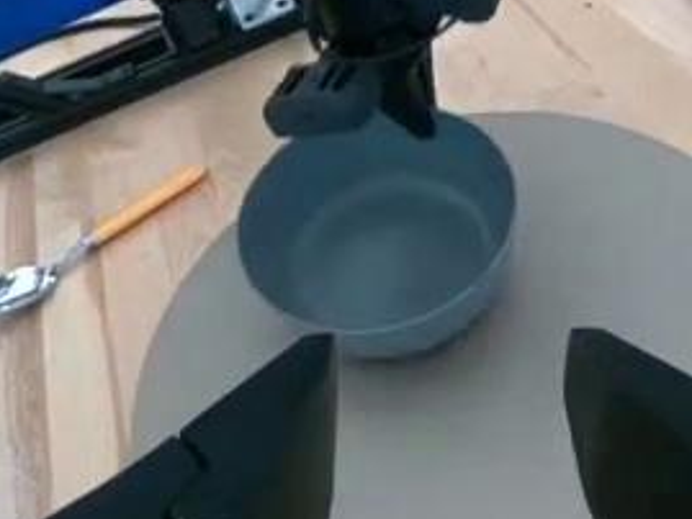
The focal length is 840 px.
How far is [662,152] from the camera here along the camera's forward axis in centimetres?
51.7

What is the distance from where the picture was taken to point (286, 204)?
509mm

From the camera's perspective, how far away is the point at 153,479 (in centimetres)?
6.7

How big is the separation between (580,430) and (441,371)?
0.365m

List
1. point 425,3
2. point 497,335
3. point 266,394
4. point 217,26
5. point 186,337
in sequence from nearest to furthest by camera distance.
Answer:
point 266,394 → point 425,3 → point 497,335 → point 186,337 → point 217,26

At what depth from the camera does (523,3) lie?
668mm

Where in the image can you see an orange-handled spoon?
(81,247)

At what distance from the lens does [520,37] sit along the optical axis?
2.092 ft

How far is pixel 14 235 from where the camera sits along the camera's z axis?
65.7 centimetres

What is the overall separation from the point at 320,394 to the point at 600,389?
0.102 feet

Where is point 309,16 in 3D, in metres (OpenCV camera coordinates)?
(-0.019, -0.130, 0.439)

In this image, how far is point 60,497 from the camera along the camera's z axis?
0.483 m

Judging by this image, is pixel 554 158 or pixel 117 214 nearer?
pixel 554 158

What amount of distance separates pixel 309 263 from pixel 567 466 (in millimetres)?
196

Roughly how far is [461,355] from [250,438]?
15.71 inches

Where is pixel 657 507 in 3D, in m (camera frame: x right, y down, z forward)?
(0.030, 0.024, 0.080)

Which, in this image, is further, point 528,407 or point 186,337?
point 186,337

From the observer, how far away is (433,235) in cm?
51.1

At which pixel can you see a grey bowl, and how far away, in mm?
[379,255], 513 mm
